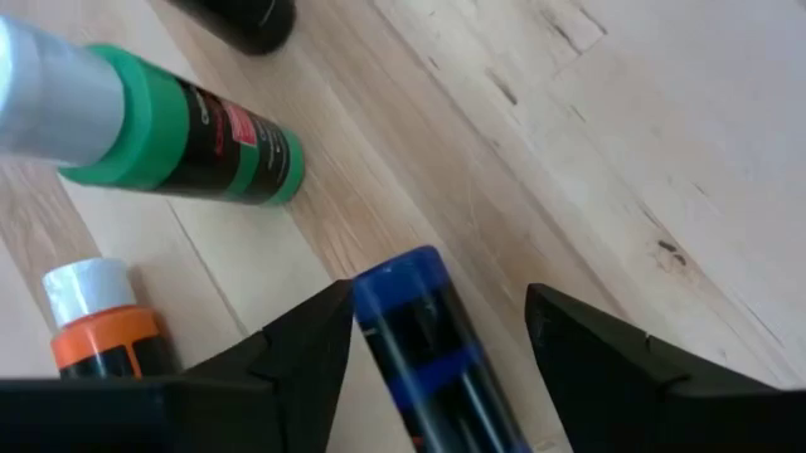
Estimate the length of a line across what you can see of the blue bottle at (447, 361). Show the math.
Actual size ≈ 3.2 cm
Opposite edges: (388, 389), (482, 345)
Size in the image = √((482 - 388)² + (389 - 345)²) = 104 px
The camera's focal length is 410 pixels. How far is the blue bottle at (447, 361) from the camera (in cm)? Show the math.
Distance = focal length × actual size / size in the image = 410 × 3.2 / 104 = 12.6 cm
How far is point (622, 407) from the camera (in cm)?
6.6
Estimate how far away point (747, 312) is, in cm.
12.6
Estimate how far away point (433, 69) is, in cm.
15.2
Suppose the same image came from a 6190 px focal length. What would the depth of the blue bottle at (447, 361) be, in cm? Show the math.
Distance = focal length × actual size / size in the image = 6190 × 3.2 / 104 = 190.5 cm
